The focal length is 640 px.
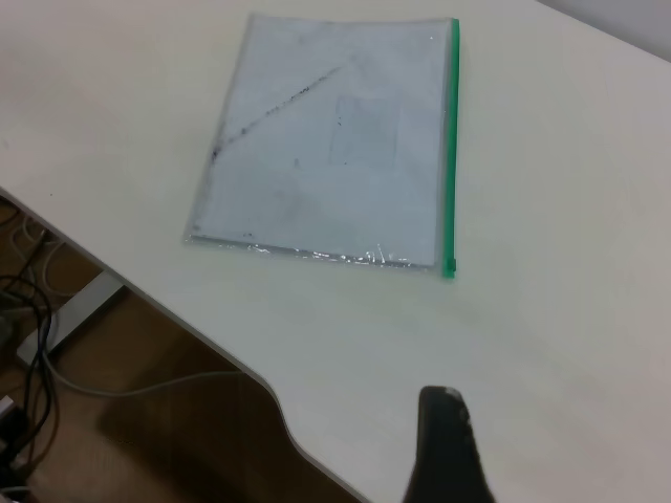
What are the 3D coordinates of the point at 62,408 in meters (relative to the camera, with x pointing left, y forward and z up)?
(0.542, 1.306, -0.307)

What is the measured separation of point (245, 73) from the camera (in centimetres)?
67.2

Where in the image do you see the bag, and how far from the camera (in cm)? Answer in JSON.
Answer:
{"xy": [326, 137], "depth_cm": 62.9}

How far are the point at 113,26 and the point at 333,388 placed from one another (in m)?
0.479

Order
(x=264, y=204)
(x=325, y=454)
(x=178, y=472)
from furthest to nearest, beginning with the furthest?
(x=178, y=472) > (x=264, y=204) > (x=325, y=454)

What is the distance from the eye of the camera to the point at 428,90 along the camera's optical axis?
0.668 m

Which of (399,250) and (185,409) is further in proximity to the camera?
(185,409)

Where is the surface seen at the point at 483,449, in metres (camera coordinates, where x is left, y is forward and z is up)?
(-0.113, 0.471, -0.141)

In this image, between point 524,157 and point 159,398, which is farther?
point 159,398

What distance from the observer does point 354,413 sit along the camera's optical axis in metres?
0.482

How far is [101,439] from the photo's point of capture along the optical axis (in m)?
1.272

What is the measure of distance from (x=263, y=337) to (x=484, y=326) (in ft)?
0.595

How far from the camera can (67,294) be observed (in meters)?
1.449

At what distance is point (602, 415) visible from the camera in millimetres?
489

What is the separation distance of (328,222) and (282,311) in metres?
0.098

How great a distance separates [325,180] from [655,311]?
30.7 cm

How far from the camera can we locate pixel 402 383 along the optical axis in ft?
1.629

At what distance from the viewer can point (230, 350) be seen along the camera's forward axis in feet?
1.658
